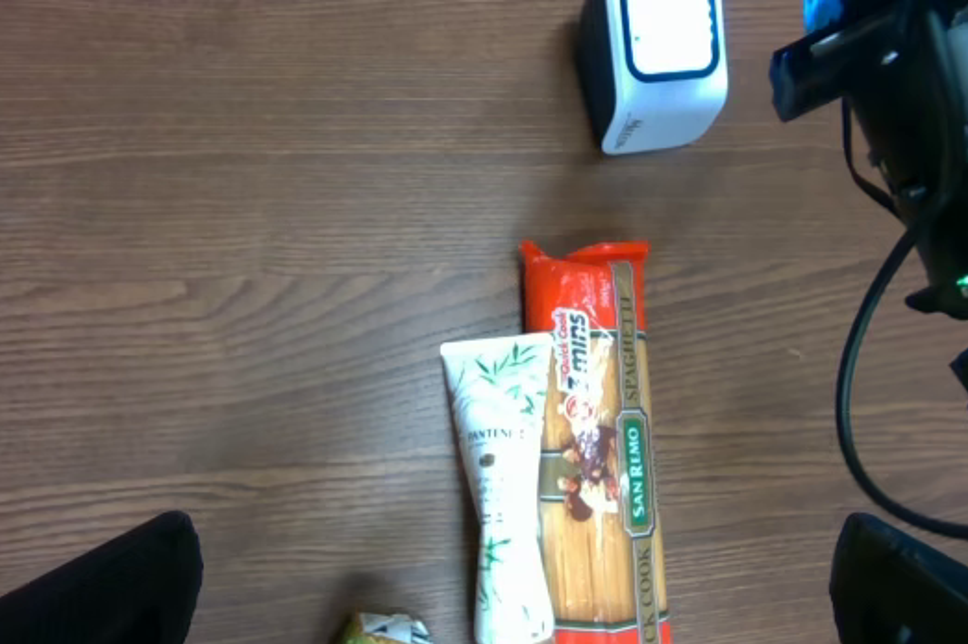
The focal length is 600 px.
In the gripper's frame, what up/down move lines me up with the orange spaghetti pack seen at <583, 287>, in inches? Down: 3 in.
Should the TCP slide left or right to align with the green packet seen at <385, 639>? Left.
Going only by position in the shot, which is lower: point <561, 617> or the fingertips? Point <561, 617>.
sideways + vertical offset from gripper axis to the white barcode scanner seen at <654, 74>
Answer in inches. Right: 4 in / up: 2 in.
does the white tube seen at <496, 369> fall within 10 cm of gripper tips No.
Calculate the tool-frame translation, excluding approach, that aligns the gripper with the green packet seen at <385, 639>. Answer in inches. Left: 3 in / down: 9 in.
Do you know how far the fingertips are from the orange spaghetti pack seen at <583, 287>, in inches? ~12 in.
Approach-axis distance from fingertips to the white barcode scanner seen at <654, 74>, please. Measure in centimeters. ~38 cm.
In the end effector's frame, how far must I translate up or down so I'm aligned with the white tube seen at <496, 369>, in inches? Down: 5 in.
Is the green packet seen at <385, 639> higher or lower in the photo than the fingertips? Lower.
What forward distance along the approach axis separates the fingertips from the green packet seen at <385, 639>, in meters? ~0.15 m.
